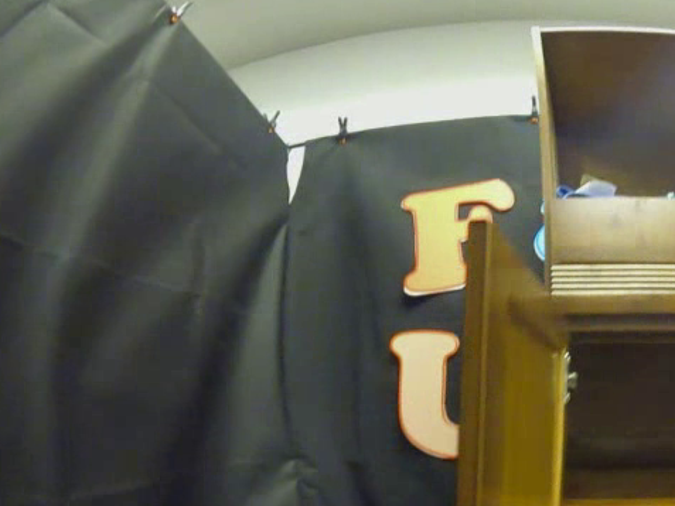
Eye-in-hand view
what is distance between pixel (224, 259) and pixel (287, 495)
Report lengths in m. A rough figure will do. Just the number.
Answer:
0.62
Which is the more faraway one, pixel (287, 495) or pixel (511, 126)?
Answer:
pixel (511, 126)
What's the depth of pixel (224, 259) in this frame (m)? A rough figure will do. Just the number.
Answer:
1.02
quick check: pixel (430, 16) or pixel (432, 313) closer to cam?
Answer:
pixel (432, 313)
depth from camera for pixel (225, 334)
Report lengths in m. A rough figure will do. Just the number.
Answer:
0.98
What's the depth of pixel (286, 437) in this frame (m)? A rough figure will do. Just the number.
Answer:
1.01
